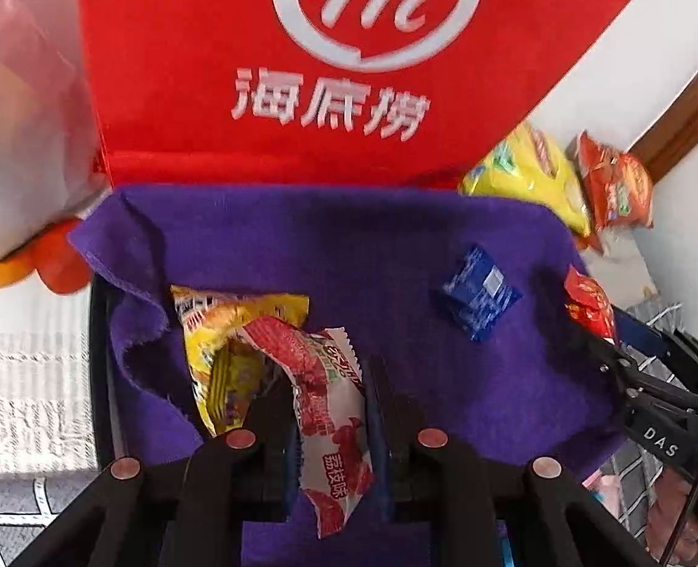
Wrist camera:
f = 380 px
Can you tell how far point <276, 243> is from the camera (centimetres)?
21.1 cm

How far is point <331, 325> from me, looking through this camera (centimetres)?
20.5 cm

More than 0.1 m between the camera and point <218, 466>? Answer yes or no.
No

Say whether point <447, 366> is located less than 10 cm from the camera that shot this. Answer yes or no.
No

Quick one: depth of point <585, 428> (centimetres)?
23.2 cm

